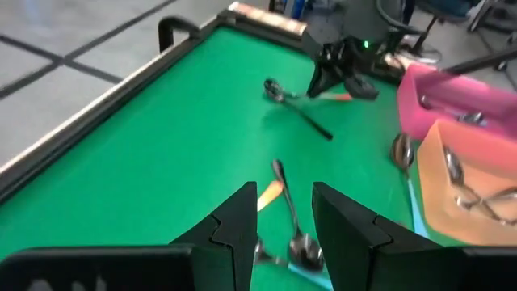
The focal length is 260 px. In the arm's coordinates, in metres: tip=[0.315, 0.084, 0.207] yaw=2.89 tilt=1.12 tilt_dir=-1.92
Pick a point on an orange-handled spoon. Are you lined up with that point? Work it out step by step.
Orange-handled spoon: pixel (268, 194)
Where the gripper would land, going straight down: below the image
Offset right in the image ≈ 0.037 m
Offset up in the image ≈ 0.138 m
Image right, in the arm's axes = (cos(yaw), sin(yaw)) = (cos(2.89), sin(2.89)) = (-0.969, 0.249)
Image up, in the arm's axes = (-sin(yaw), cos(yaw)) = (-0.249, -0.969)
Move = offset right · image right + offset up · image up = 0.037 · (-0.969, 0.249) + 0.138 · (-0.249, -0.969) = (-0.070, -0.125) m
New position = tip + move = (0.315, 0.084) + (-0.070, -0.125) = (0.245, -0.041) m
Distance to move = √((-0.070)² + (-0.125)²) = 0.143 m
Lined up (within 0.02 m)? 0.143 ≥ 0.02, so no
